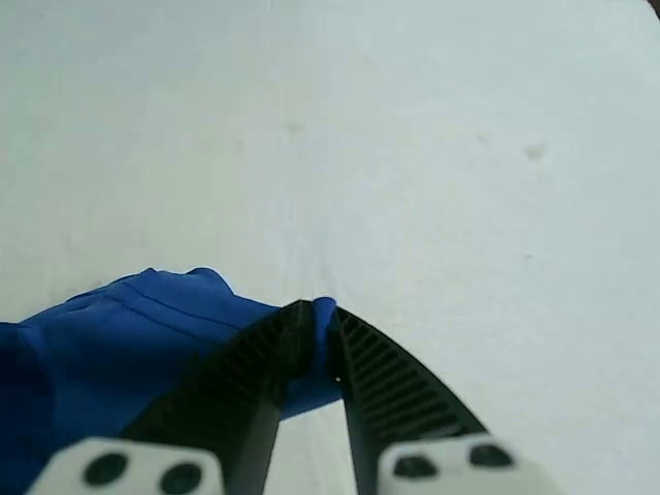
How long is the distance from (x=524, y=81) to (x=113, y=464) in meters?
0.373

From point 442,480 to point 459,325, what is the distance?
18.1 cm

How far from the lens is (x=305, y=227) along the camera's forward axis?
0.860 ft

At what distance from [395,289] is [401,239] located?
1.28 inches

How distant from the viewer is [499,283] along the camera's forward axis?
26.4 centimetres

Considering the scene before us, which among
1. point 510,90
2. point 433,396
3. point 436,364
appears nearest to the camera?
point 433,396

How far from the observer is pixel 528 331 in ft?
0.823

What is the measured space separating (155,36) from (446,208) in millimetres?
229

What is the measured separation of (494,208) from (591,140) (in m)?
0.111

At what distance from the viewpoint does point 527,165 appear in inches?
12.41

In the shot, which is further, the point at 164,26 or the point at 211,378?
the point at 164,26

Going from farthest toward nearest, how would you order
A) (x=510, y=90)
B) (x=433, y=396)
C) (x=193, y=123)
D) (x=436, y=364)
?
(x=510, y=90) → (x=193, y=123) → (x=436, y=364) → (x=433, y=396)

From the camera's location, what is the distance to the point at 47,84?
0.930ft

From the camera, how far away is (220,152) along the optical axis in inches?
10.99

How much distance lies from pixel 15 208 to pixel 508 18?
392mm

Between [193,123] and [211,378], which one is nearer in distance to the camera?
[211,378]

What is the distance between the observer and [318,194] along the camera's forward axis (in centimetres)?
27.5

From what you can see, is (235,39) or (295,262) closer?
(295,262)

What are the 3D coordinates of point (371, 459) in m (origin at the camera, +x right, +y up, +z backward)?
(0.005, -0.036, -0.080)

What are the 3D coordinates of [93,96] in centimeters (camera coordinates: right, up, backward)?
(-15.1, 9.2, -28.5)

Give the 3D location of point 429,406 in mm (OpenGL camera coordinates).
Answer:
(17, -31, -91)

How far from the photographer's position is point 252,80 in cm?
31.3

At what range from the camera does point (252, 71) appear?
12.51 inches
